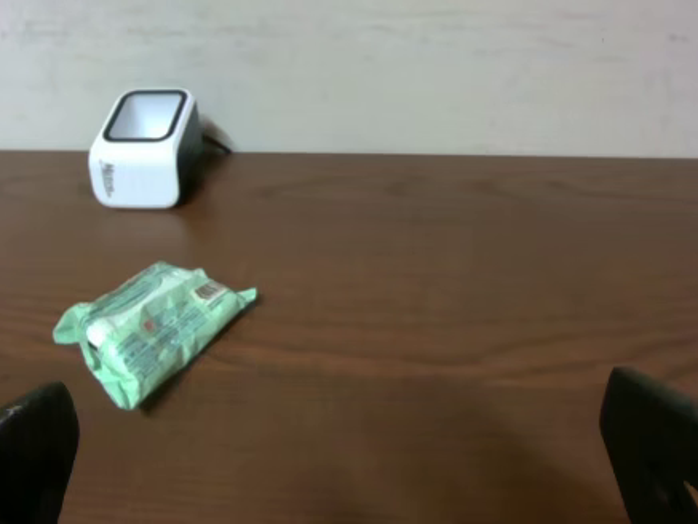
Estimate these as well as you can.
What's the remaining forward stroke to the packet in m? Format: JSON
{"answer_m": 0.181}
How much do the fingers need to go left or right to get in line with the packet in m? Format: JSON Use signs: + is left.
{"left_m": 0.110}
